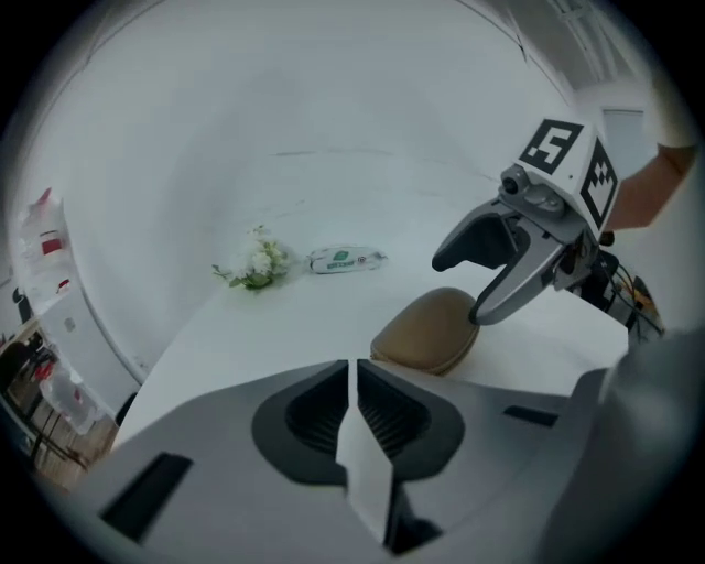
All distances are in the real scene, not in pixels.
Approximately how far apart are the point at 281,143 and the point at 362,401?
1.696 ft

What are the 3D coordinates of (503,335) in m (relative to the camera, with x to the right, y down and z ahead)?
(0.217, 0.078, 0.188)

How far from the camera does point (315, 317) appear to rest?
23.9cm

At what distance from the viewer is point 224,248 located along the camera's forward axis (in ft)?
1.302

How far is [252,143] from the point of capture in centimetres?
30.6

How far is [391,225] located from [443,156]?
11.06 inches

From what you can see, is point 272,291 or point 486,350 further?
point 272,291

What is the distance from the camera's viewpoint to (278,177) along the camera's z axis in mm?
359

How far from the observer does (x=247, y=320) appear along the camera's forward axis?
23.2cm

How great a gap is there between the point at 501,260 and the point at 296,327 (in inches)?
11.11

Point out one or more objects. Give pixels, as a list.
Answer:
- case [426, 331]

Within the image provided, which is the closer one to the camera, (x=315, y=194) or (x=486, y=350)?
(x=486, y=350)

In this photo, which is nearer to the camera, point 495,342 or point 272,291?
point 495,342

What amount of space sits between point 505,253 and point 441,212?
383mm

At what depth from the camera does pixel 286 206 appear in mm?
394

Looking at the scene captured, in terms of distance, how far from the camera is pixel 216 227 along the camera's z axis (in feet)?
1.210

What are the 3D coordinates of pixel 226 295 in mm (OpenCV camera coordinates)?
(-276, 30, 305)

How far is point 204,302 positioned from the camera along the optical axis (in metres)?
0.277
